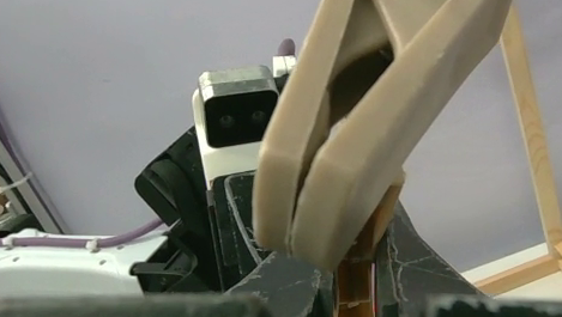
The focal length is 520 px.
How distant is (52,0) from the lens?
70.9cm

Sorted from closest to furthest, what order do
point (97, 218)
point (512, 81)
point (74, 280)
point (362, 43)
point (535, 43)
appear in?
point (362, 43) < point (74, 280) < point (512, 81) < point (535, 43) < point (97, 218)

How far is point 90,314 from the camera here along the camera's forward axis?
0.037 m

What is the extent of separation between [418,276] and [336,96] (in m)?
0.034

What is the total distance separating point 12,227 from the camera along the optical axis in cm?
78.4

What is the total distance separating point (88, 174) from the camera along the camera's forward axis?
2.601 feet

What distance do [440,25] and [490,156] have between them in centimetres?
72.9

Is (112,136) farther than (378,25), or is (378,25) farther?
(112,136)

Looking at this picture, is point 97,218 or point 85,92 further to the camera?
point 97,218

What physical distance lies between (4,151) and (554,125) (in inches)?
30.93

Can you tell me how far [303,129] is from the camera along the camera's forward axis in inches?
3.26

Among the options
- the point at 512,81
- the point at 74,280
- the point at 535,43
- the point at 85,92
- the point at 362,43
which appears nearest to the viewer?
the point at 362,43

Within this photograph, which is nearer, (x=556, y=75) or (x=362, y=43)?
(x=362, y=43)

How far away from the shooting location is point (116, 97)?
0.750 m

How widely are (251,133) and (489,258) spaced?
2.126 ft

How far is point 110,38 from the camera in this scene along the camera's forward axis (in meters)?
0.722

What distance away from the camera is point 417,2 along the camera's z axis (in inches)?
3.74

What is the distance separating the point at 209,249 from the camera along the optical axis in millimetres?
402

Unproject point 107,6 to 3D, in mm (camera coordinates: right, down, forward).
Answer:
(-221, -198, 707)

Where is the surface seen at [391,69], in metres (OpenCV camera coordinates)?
(0.018, -0.015, 0.083)

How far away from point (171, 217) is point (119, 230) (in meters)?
0.455

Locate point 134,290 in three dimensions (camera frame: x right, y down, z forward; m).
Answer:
(-0.113, 0.104, 0.437)
